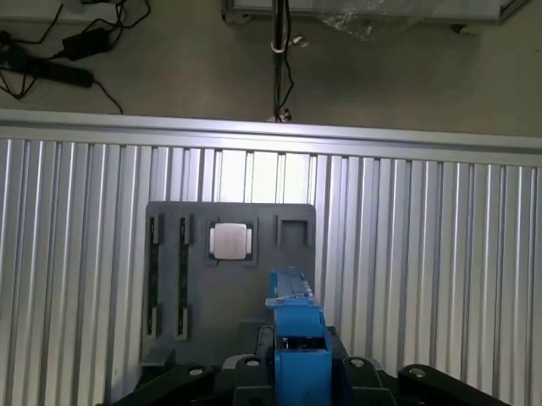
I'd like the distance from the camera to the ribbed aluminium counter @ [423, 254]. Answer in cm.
41.3 centimeters
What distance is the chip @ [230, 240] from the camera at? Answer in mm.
389 millimeters
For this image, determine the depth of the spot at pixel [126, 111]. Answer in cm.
126.1 centimeters
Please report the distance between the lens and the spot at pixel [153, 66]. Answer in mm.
1269 millimeters
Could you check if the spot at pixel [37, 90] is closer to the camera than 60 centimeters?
no
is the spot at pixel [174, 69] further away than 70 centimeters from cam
yes
